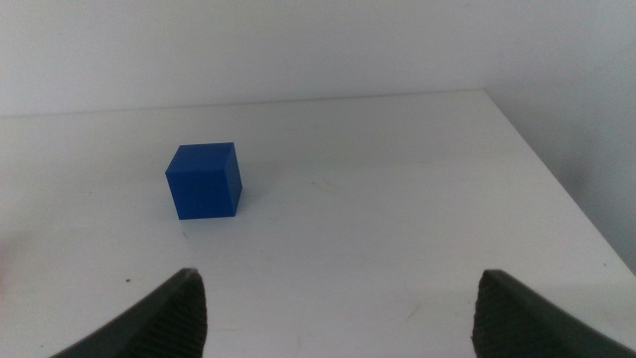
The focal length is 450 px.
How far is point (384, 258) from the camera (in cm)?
35.2
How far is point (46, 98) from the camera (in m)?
0.658
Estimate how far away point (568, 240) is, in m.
0.360
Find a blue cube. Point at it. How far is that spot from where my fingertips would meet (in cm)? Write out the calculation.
Where the fingertips would meet: pixel (343, 297), depth ≈ 11.9 cm
Blue cube: pixel (202, 173), depth ≈ 38.2 cm
Forward = object depth - fingertip depth = 38.2 - 11.9 = 26.3 cm
Right of the fingertips ≈ -10.5 cm
Down from the fingertips ≈ -3.5 cm
Distance = √(forward² + right² + down²) = √(26.3² + (-10.5)² + (-3.5)²) = 28.5 cm
